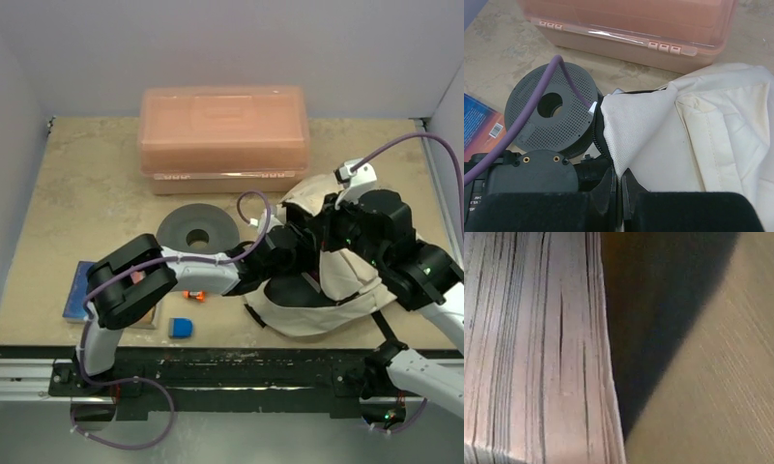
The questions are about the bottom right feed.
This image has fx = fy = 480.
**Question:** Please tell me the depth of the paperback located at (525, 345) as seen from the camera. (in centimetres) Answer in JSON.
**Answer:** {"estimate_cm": 7.6}

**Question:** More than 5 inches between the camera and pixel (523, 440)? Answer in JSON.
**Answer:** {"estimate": false}

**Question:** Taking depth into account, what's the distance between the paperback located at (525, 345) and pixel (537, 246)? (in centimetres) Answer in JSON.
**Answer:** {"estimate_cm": 2.4}

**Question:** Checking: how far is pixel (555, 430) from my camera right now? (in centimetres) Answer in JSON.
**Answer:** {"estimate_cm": 7.0}

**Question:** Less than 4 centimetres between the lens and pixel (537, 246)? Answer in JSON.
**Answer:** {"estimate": false}

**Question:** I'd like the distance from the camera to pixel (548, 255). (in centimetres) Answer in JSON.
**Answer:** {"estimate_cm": 8.9}

